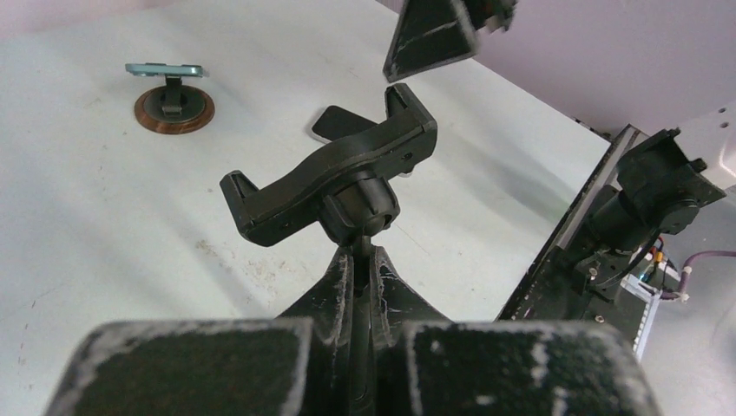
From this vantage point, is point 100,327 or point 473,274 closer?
point 100,327

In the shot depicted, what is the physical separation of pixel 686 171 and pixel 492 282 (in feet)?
0.707

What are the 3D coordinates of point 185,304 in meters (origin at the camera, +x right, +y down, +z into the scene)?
(-0.168, 0.087, 0.336)

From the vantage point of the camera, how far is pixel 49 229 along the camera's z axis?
353 millimetres

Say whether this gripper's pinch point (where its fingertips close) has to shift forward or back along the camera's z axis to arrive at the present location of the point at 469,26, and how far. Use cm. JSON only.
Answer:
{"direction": "forward", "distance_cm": 9.4}

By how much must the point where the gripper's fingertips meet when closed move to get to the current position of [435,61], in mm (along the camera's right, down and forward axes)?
(49, -124, 117)

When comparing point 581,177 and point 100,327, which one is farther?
point 581,177

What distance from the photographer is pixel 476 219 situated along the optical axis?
1.540 feet

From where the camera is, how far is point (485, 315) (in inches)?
15.43

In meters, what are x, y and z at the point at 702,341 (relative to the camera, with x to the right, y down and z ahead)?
(0.379, 0.151, 0.422)

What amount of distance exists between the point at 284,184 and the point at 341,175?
2.0cm

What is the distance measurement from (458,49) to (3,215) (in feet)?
1.433

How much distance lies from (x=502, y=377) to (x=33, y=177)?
19.93 inches

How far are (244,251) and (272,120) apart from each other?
0.676 ft

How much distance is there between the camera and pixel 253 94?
0.527 metres

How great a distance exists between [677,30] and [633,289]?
42.5 cm

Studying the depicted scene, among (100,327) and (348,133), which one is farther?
(348,133)

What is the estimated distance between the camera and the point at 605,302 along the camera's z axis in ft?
1.392

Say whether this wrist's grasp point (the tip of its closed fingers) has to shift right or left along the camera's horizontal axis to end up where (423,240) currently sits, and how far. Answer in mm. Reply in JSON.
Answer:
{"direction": "right", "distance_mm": 63}

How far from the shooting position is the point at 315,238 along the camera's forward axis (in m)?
0.405

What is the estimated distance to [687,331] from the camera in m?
0.427

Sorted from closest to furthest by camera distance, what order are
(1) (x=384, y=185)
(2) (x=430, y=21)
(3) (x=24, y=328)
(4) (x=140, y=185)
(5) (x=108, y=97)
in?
1. (1) (x=384, y=185)
2. (2) (x=430, y=21)
3. (3) (x=24, y=328)
4. (4) (x=140, y=185)
5. (5) (x=108, y=97)

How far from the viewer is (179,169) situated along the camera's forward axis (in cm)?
42.5

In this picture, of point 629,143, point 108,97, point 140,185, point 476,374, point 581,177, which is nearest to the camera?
point 476,374

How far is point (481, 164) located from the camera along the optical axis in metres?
0.535

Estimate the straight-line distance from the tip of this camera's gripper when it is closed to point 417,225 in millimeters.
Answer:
301

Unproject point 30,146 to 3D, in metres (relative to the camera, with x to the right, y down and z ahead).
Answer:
(-0.372, -0.068, 0.404)
